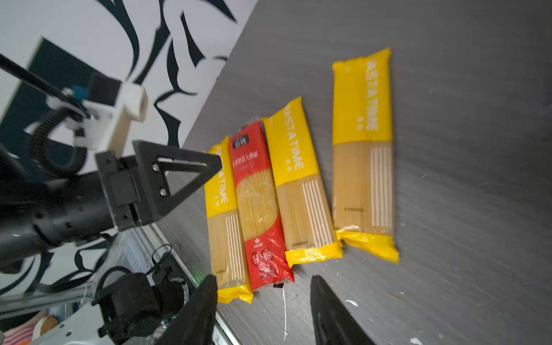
Which is horizontally closer to the left edge of the image, the red-ended spaghetti packet at (256, 189) or the outermost yellow packet at (363, 210)? -> the red-ended spaghetti packet
Which side of the image centre has room free of the outermost yellow packet at (363, 210), left or right? -> left
Compared with the barcoded yellow-ended spaghetti packet at (228, 264), does the red-ended spaghetti packet at (256, 189) have more room between it and the photo's bottom edge? -> yes
Trimming the picture strip by strip from its bottom, does the red-ended spaghetti packet at (256, 189) survive longer than the barcoded yellow-ended spaghetti packet at (228, 264)? -> yes
